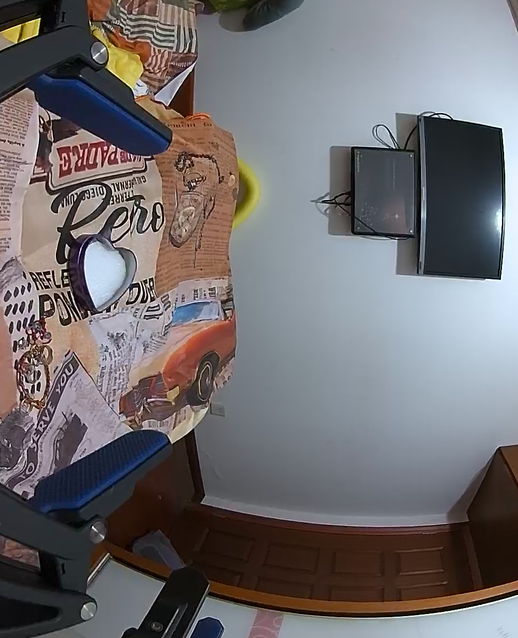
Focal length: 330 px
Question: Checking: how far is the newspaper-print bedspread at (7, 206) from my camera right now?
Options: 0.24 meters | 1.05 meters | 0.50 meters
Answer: 0.24 meters

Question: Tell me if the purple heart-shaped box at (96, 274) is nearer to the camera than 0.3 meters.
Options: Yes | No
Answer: No

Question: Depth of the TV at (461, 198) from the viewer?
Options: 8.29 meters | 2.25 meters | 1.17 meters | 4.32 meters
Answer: 1.17 meters

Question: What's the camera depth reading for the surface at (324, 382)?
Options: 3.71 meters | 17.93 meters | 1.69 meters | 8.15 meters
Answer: 1.69 meters

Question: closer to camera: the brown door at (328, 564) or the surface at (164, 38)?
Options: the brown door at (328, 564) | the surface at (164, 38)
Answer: the surface at (164, 38)

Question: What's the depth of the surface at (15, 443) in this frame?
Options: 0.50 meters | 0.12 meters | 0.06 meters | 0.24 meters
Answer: 0.24 meters

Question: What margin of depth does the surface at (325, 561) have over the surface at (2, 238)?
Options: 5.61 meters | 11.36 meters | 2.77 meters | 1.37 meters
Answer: 1.37 meters

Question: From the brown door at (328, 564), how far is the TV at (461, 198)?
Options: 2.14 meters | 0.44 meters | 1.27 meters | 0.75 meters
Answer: 2.14 meters

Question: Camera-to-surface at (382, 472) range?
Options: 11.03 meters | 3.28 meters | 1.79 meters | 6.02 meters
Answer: 1.79 meters

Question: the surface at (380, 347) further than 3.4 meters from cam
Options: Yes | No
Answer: No

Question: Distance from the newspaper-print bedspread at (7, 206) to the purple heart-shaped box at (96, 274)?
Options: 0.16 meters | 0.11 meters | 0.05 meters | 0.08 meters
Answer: 0.16 meters

